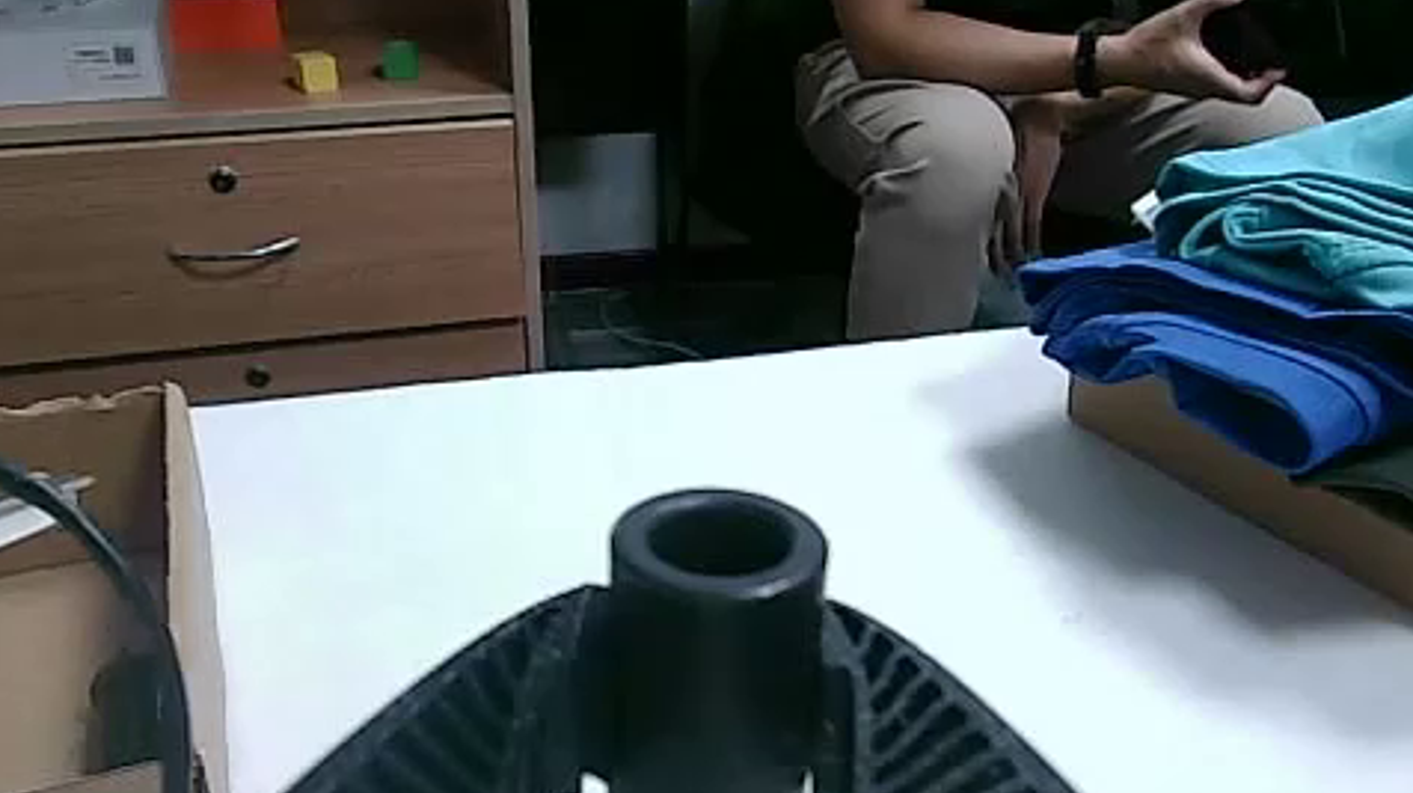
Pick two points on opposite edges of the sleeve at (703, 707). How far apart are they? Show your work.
Real size ~ 2.0 cm
Edges: (603, 704), (820, 711)
Size in the image = sqrt((820 - 603)**2 + (711 - 704)**2) = 217 px
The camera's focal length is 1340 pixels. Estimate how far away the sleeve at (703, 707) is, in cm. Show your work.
Depth = focal length * real size / size in the image = 1340 * 2.0 / 217 = 12.4 cm
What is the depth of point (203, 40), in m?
1.15
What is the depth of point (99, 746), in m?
0.30
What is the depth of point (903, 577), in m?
0.36
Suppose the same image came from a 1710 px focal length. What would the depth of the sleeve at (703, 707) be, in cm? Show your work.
Depth = focal length * real size / size in the image = 1710 * 2.0 / 217 = 15.8 cm
